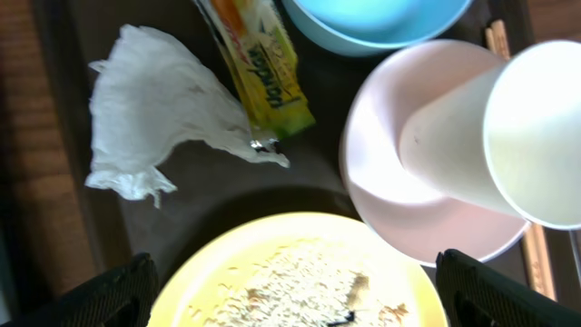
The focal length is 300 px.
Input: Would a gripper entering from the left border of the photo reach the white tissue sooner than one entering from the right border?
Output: Yes.
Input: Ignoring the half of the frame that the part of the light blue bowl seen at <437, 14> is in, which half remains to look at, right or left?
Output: Left.
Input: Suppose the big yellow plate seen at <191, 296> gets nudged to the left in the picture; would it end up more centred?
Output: No.
